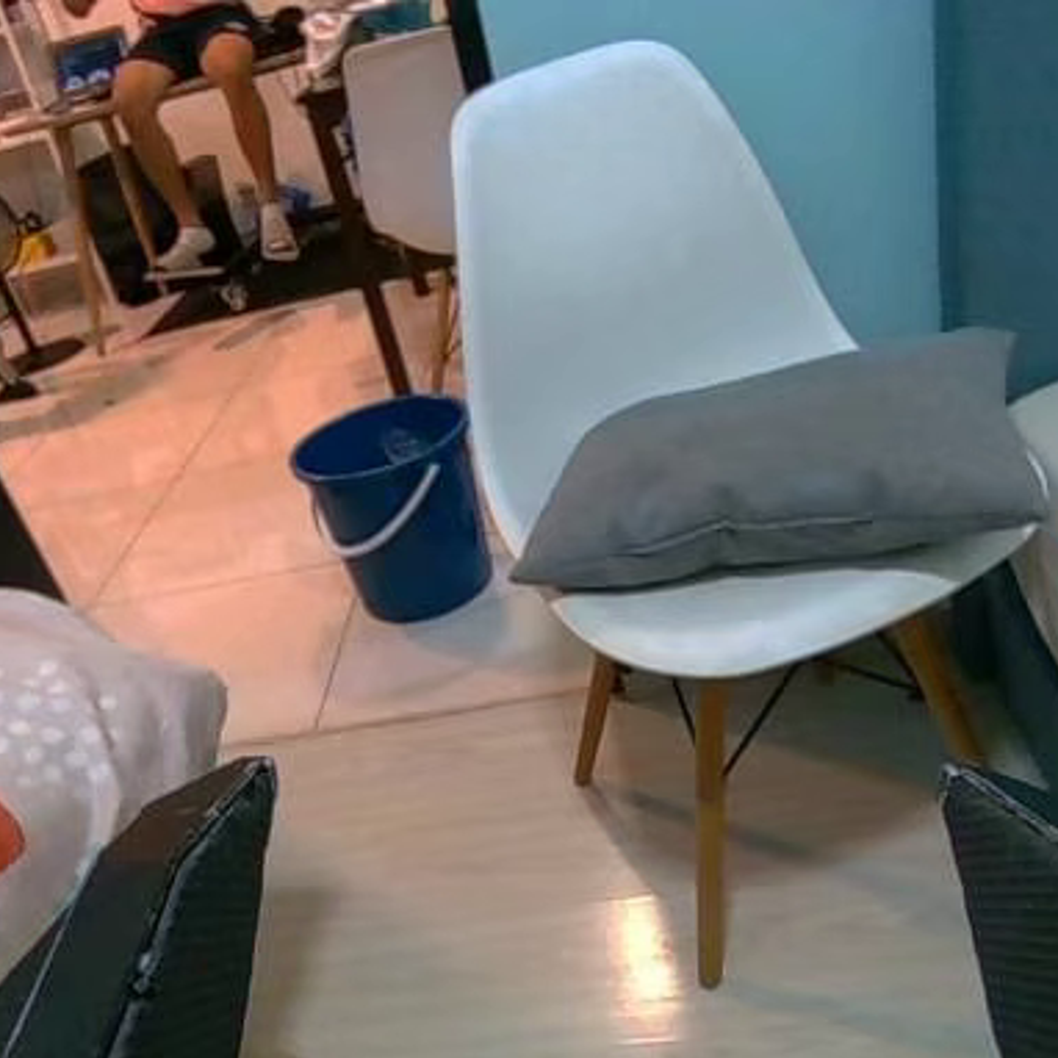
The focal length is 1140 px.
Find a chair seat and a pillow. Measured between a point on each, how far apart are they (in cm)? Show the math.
Chair seat: at (760, 621), depth ≈ 84.6 cm
Pillow: at (859, 455), depth ≈ 83.2 cm
Offset across the image ≈ 14.0 cm
Depth offset = 84.6 - 83.2 = 1.4 cm
Distance = sqrt(offset across the image^2 + depth offset^2) = sqrt(14.0^2 + 1.4^2) = 14.1 cm
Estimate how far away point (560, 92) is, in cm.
101.5
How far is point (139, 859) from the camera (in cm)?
8.8
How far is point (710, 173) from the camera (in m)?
1.049
